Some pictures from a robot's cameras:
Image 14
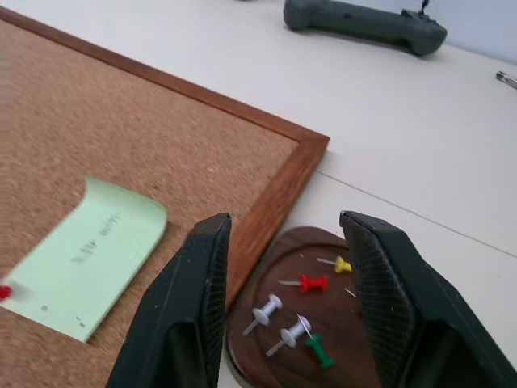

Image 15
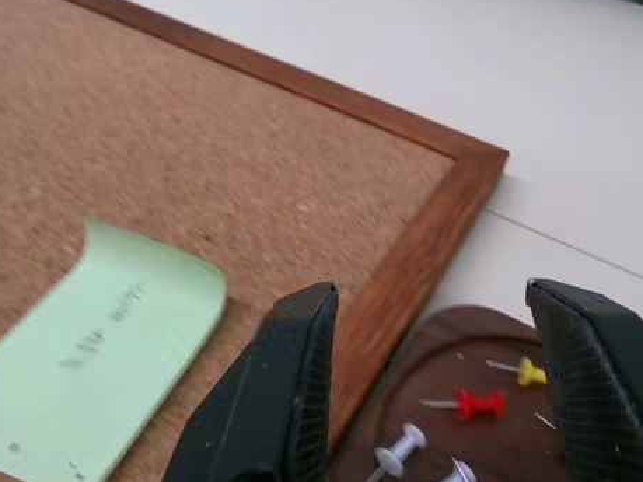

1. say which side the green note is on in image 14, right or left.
left
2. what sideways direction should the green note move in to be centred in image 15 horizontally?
right
